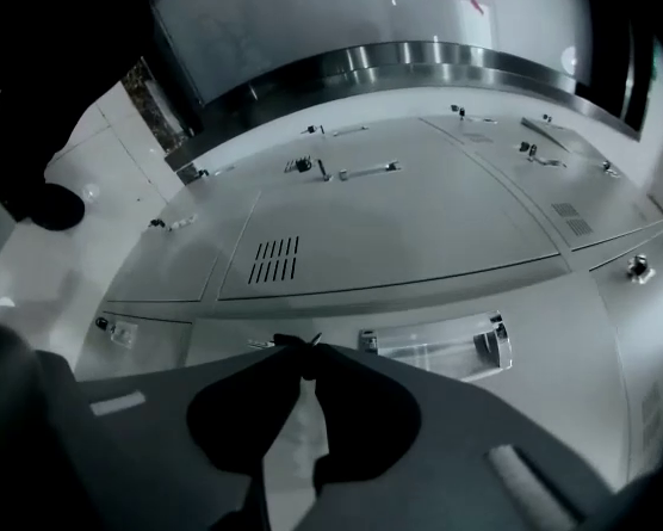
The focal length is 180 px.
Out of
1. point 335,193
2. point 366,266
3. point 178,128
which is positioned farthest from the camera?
point 178,128

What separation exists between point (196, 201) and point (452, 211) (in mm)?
619

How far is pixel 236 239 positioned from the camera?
0.27 m

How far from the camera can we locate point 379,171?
29.8cm

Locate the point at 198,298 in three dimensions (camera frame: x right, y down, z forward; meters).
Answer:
(-0.189, 0.049, 0.216)

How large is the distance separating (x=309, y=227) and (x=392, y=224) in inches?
4.49

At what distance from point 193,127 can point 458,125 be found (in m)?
0.86

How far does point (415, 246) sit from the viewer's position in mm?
199

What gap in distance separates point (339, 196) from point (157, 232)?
544mm

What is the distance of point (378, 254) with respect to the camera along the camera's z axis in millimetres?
204

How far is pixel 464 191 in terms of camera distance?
22.8 centimetres

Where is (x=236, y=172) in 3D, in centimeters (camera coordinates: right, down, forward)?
(-29.2, -29.4, 48.0)

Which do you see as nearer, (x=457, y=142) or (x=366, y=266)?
(x=366, y=266)

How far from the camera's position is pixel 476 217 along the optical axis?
199mm

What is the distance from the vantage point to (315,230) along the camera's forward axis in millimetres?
246

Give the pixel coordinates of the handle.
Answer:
(433, 347)

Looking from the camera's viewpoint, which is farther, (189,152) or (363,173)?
(189,152)

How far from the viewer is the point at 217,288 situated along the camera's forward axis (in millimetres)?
221
